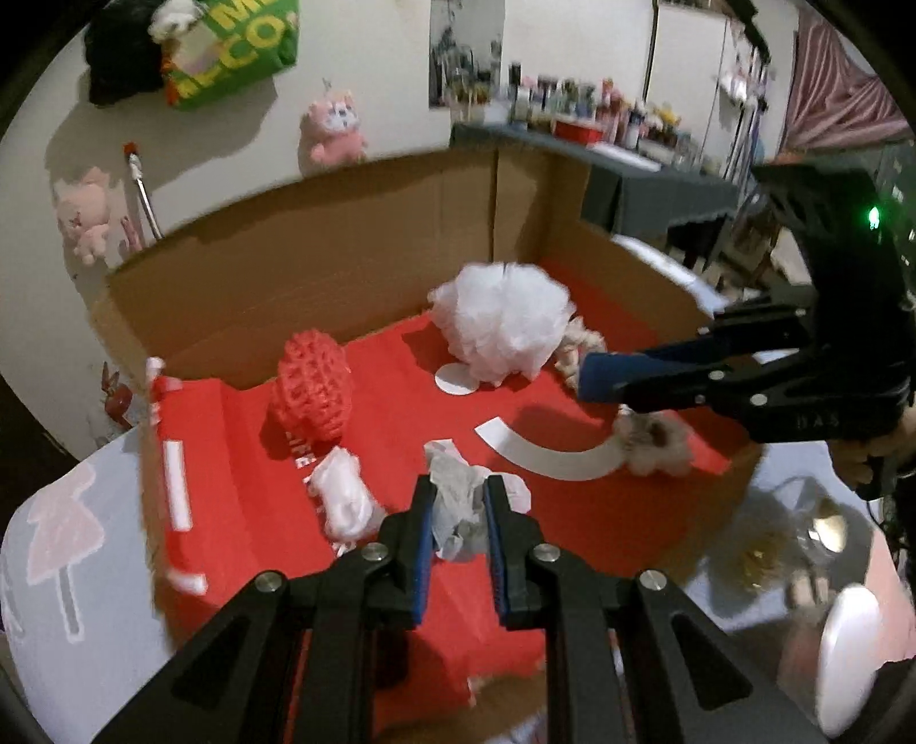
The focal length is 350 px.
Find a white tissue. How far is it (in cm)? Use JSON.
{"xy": [501, 316], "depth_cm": 21.5}
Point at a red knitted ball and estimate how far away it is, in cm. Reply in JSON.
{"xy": [313, 386], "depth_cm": 17.7}
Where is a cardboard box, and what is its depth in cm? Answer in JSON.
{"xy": [344, 254], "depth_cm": 21.4}
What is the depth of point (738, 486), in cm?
16.0
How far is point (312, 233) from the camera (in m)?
0.190
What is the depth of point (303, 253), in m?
0.196
